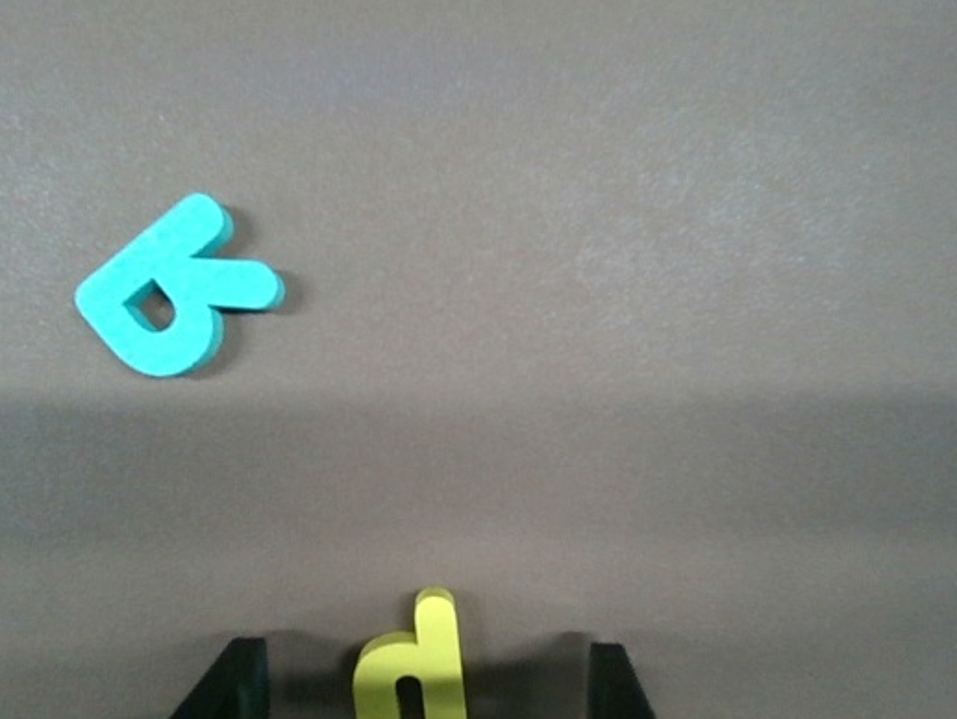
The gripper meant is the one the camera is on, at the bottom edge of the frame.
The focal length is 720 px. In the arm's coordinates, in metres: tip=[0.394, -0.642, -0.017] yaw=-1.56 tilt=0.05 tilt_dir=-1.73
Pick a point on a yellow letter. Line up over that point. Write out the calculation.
Yellow letter: pixel (426, 653)
Going straight down, the gripper lands at: (427, 690)
Error right in the picture ≈ 0.000 m
Error up in the picture ≈ 0.015 m
Picture right, in the arm's axes = (cos(yaw), sin(yaw)) = (cos(-1.56), sin(-1.56)) = (0.011, -1.000)
Picture up, in the arm's axes = (-sin(yaw), cos(yaw)) = (1.000, 0.011)
Move = error right × picture right + error up × picture up = 0.000 × (0.011, -1.000) + 0.015 × (1.000, 0.011) = (0.015, 0.000) m
New position = tip + move = (0.394, -0.642) + (0.015, 0.000) = (0.409, -0.642) m
Distance to move = √(0.015² + 0.000²) = 0.015 m
Lined up to begin with (within 0.02 m)? 0.015 < 0.02, so yes
